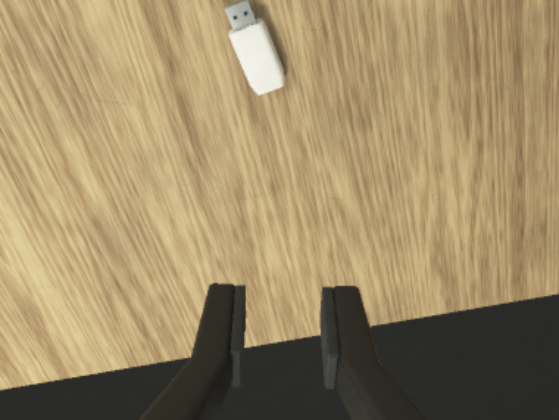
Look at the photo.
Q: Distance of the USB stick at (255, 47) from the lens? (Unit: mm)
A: 317 mm.
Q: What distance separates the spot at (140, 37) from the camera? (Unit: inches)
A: 12.7 in.
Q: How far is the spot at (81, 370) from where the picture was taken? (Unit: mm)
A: 455 mm.
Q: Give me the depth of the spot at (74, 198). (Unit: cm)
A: 37.4 cm.
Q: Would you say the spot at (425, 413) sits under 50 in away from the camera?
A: Nope.
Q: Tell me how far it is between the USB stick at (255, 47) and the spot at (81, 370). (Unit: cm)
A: 26.6 cm.
